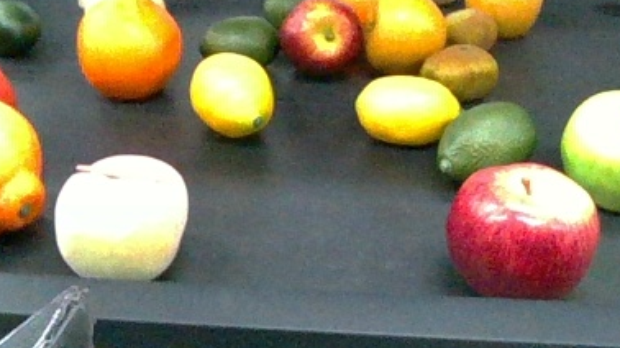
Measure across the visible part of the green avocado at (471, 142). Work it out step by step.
Physical size ≈ 7.8 cm
Edge pixels: (437, 154), (533, 121)
Size in the image = √((533 - 437)² + (154 - 121)²) = 102 px
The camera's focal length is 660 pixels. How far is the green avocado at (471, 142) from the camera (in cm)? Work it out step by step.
Depth = focal length · physical size / size in the image = 660 · 7.8 / 102 = 50.5 cm
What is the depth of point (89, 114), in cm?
59.5
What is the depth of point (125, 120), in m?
0.583
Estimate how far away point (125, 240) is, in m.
0.355
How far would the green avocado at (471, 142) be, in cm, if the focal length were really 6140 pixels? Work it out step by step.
Depth = focal length · physical size / size in the image = 6140 · 7.8 / 102 = 469.5 cm
